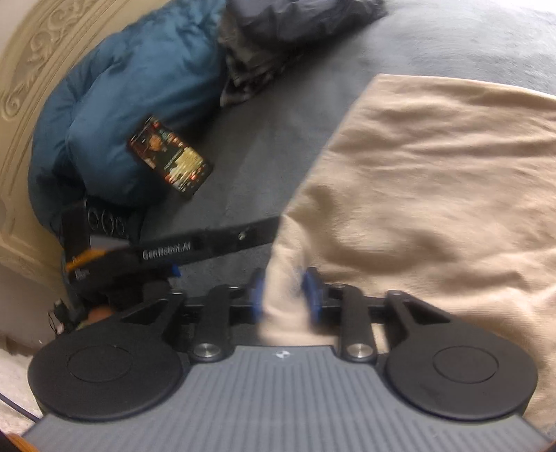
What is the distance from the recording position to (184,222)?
40.5 cm

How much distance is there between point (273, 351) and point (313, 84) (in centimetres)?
37.5

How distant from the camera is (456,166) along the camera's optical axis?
141mm

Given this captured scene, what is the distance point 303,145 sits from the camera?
0.30 m

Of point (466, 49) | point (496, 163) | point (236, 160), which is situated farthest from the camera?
point (236, 160)

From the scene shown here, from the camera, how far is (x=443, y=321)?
6.8 centimetres

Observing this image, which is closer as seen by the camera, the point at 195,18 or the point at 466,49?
the point at 466,49

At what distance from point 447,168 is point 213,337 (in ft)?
0.54

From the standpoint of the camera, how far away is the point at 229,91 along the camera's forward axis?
0.42 meters

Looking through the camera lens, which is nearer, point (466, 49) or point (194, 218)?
point (466, 49)

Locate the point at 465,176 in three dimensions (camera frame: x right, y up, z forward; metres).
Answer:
(0.119, 0.030, 0.137)

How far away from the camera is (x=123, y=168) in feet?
1.33

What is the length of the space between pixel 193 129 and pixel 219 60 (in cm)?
15.5

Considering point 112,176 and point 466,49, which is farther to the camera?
point 112,176

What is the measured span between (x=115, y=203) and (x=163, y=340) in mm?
472

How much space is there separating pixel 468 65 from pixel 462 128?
0.410 feet

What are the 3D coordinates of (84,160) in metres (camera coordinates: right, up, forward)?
(-0.377, 0.119, 0.378)

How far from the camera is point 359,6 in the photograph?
0.31m

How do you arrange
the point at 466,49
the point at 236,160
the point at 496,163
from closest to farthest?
1. the point at 496,163
2. the point at 466,49
3. the point at 236,160

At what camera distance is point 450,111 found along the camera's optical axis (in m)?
0.15

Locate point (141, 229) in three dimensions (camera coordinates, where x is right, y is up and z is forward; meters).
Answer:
(-0.322, -0.017, 0.534)

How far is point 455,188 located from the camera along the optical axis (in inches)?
5.40

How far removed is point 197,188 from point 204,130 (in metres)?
0.19
